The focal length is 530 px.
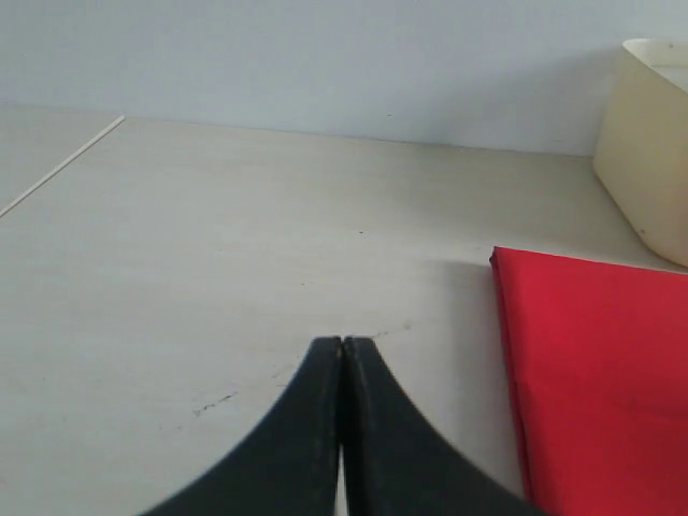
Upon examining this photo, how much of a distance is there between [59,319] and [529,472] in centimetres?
31.0

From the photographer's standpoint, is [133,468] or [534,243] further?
[534,243]

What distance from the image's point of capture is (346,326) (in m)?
0.37

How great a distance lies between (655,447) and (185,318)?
29.2 cm

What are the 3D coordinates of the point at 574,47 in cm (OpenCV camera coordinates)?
(23.9, -19.2, 55.0)

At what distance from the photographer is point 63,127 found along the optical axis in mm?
635

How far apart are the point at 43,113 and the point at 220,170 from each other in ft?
0.91

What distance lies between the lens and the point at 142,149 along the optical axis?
1.950 feet

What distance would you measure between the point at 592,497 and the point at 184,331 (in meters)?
0.26

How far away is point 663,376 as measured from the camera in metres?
0.31

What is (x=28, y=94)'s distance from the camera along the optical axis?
0.67 m

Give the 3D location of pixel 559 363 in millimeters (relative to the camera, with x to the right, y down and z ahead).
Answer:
(130, 77, 318)

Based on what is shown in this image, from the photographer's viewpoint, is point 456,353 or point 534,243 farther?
point 534,243

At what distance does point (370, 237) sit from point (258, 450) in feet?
1.29

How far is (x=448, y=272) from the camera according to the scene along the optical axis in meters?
0.43

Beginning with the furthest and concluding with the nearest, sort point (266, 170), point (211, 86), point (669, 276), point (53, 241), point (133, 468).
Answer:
point (211, 86) → point (266, 170) → point (53, 241) → point (669, 276) → point (133, 468)

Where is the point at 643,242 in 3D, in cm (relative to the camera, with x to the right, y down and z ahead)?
(26.0, 0.7, 46.1)

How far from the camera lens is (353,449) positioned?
0.296 ft

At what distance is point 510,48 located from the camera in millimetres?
559

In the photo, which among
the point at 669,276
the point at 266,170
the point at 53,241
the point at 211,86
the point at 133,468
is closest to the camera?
the point at 133,468

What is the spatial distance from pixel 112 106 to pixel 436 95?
39.9 centimetres

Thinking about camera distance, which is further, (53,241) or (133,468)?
(53,241)

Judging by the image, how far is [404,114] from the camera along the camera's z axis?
61.6 cm
